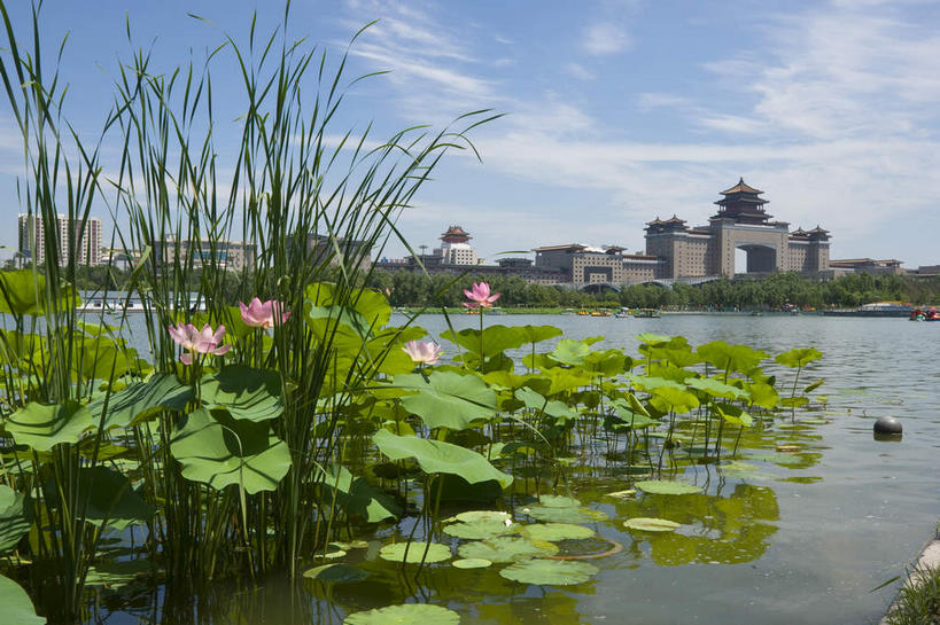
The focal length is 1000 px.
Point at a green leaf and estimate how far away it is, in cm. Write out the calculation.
Position in the image: (440, 458)
Edge pixels: (372, 437), (511, 478)
Apparent size = √((511 - 372)² + (478 - 437)²) = 145 px
Physical size ≈ 49.6 cm
Depth = focal length · physical size / apparent size = 1000 · 49.6 / 145 = 342.1 cm
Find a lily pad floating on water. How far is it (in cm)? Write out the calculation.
Position in the image: (405, 616)
Edge pixels: (346, 617), (459, 615)
Apparent size = √((459 - 346)² + (617 - 615)²) = 113 px
Physical size ≈ 35.3 cm
Depth = focal length · physical size / apparent size = 1000 · 35.3 / 113 = 312.4 cm
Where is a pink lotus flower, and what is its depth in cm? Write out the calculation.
Position in the image: (197, 341)
Edge pixels: (170, 335), (231, 345)
Apparent size = √((231 - 170)² + (345 - 335)²) = 62 px
Physical size ≈ 19.0 cm
Depth = focal length · physical size / apparent size = 1000 · 19.0 / 62 = 306.5 cm
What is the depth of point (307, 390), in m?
3.313
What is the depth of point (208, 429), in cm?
308.3
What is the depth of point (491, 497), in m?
4.603
